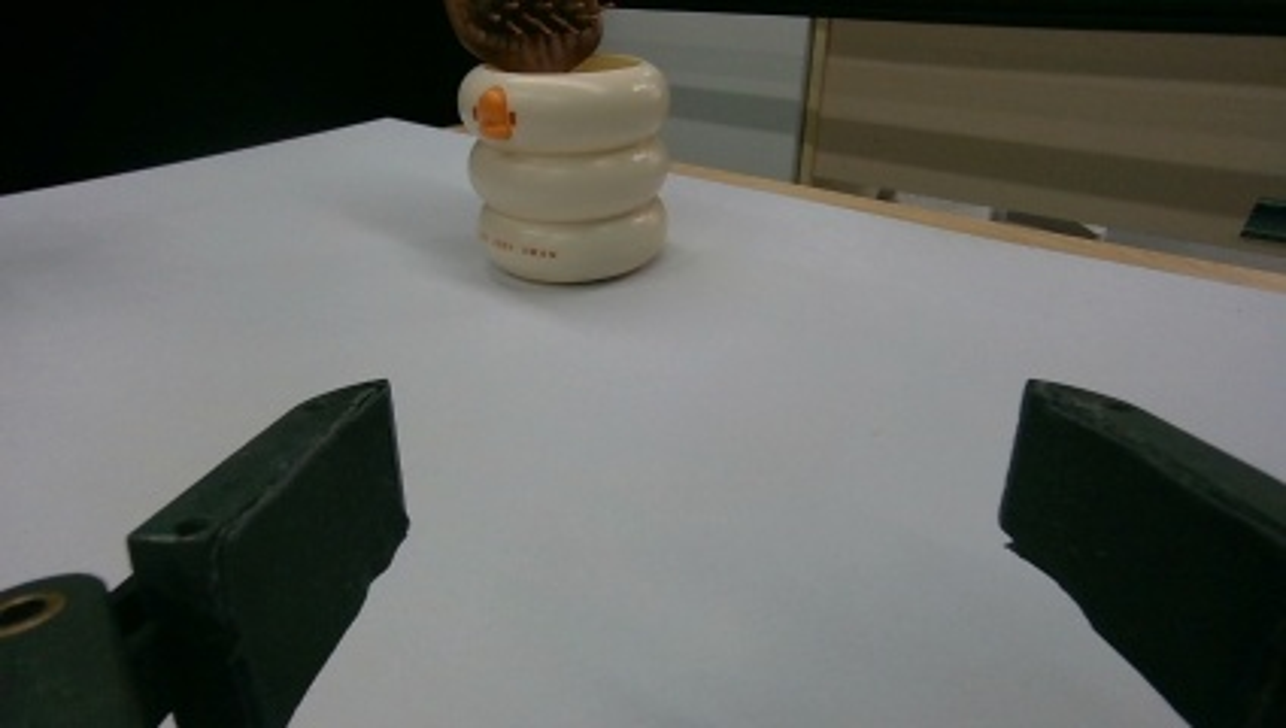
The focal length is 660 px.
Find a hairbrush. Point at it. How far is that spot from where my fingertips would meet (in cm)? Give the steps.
Where the fingertips would meet: at (693, 401), depth: about 11.2 cm
Hairbrush: at (532, 37), depth: about 31.0 cm
Ahead = object depth - fingertip depth = 31.0 - 11.2 = 19.8 cm
Right of the fingertips: about -6.0 cm
Down from the fingertips: about -16.0 cm
Straight-line distance = sqrt(ahead^2 + right^2 + down^2) = sqrt(19.8^2 + (-6.0)^2 + (-16.0)^2) = 26.2 cm
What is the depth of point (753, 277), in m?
0.344
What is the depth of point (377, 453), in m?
0.080
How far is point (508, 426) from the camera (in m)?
0.238
